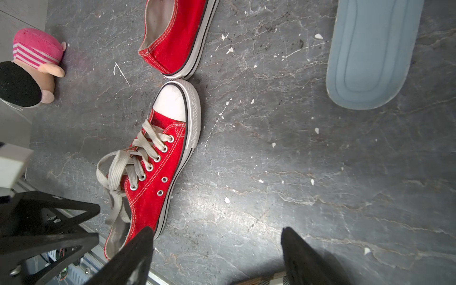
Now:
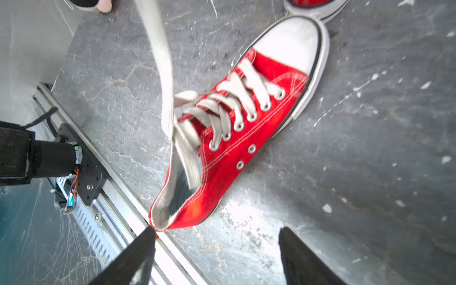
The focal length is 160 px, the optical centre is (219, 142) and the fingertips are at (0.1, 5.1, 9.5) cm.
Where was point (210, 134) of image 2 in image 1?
[128, 180]
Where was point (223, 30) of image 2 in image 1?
[135, 94]
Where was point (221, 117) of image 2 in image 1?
[134, 166]
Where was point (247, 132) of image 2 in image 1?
[157, 170]
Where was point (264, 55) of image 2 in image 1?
[158, 112]
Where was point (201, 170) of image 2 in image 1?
[129, 205]
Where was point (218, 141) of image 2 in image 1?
[136, 183]
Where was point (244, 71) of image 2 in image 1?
[145, 129]
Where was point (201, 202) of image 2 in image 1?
[138, 227]
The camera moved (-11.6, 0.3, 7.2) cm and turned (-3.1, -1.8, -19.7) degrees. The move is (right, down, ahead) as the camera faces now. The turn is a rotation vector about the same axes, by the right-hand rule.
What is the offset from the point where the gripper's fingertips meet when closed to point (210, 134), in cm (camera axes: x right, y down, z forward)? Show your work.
Same point in image 1: (128, 180)
Lens distortion: small
With the camera's turn undone = (128, 180) rotated by (3.1, 1.8, 19.7) degrees = (129, 139)
Parallax in x = 129 − 210 = -81 px
Pixels from centre = 129 − 219 = -90 px
Depth = (focal length × move right − pixels from centre × move ahead) / parallax = (160 × (-11.6) − (-90) × 7.2) / (-81) = (-1856 − (-648)) / (-81) = -1208 / (-81) = 14.9 cm
Right of the camera = (x − centre x) × depth / focal length = (210 − 219) × 14.9 / 160 = -0.8 cm
Down from the camera = (y − centre y) × depth / focal length = (134 − 142) × 14.9 / 160 = -0.7 cm
From the fingertips = (right, down, depth) − fingertips = (-0.8, -0.7, 14.9) − (0.1, 5.1, 9.5) = (-0.9, -5.8, 5.4) cm
Would the fingertips close on that exact spot? no
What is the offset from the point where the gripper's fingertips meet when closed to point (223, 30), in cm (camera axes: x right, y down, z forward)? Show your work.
Same point in image 1: (135, 94)
Lens distortion: small
With the camera's turn undone = (135, 94) rotated by (3.1, 1.8, 19.7) degrees = (162, 60)
Parallax in x = 162 − 223 = -61 px
Pixels from centre = 162 − 219 = -57 px
Depth = (focal length × move right − pixels from centre × move ahead) / parallax = (160 × (-11.6) − (-57) × 7.2) / (-61) = (-1856 − (-410.4)) / (-61) = -1445.6 / (-61) = 23.7 cm
Right of the camera ≈ 0.5 cm
Down from the camera ≈ -15.4 cm
From the fingertips = (right, down, depth) − fingertips = (0.5, -15.4, 23.7) − (0.1, 5.1, 9.5) = (0.4, -20.5, 14.2) cm
Would the fingertips close on that exact spot? no
